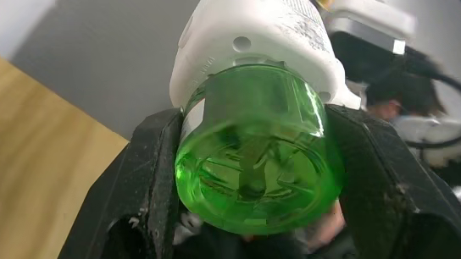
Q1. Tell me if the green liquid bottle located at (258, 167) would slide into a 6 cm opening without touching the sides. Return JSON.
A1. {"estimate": true}

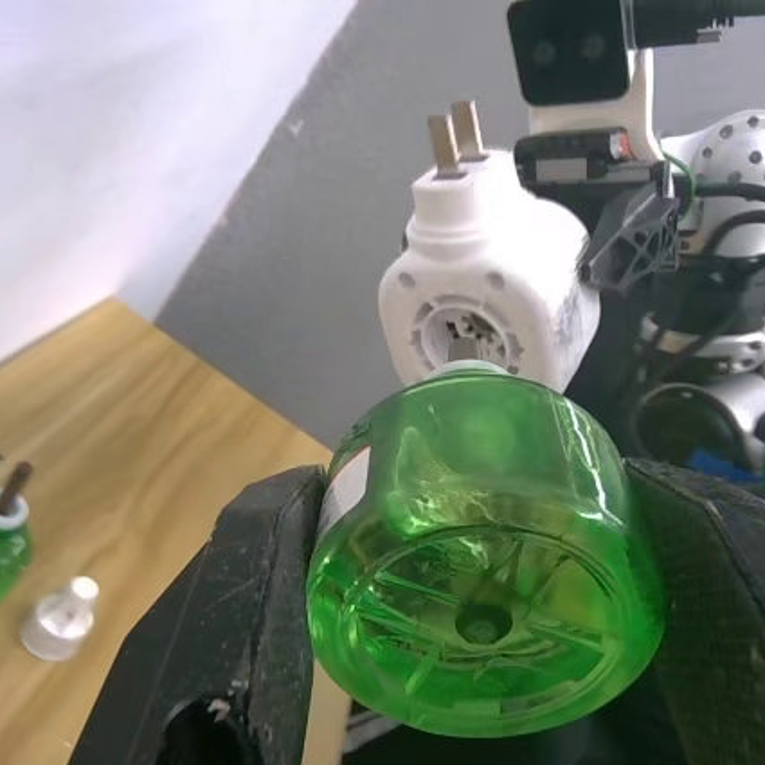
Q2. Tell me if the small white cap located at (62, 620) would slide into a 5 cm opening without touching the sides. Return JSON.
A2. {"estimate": true}

